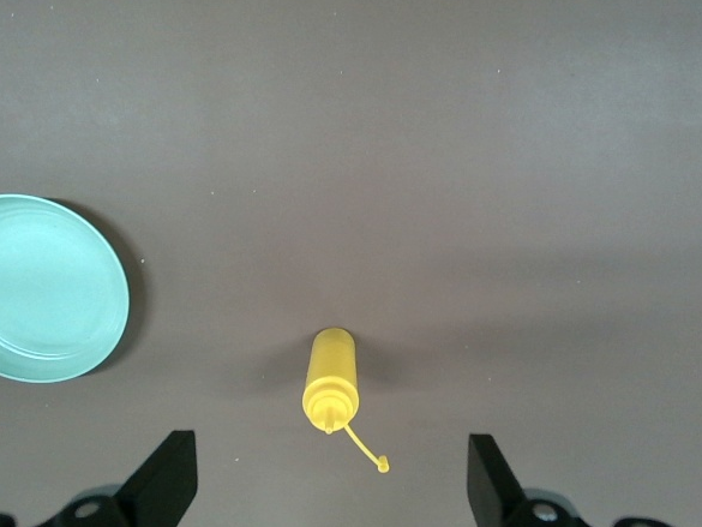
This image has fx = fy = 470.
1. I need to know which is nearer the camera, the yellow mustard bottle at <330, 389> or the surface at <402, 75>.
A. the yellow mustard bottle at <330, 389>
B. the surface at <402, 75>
A.
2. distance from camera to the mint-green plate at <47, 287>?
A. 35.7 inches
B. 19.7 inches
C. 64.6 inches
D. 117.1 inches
B.
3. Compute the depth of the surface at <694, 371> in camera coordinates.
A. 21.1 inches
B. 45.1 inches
A.
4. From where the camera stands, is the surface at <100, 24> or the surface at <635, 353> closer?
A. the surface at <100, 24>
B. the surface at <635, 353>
A.
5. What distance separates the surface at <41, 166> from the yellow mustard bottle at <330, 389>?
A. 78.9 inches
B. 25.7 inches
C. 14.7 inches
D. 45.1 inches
C.
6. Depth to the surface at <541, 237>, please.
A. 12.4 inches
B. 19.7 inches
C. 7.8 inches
B.
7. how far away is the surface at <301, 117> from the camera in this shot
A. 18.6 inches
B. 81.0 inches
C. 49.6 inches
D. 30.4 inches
A.
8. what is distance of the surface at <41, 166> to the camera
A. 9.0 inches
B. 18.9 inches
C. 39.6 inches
B.
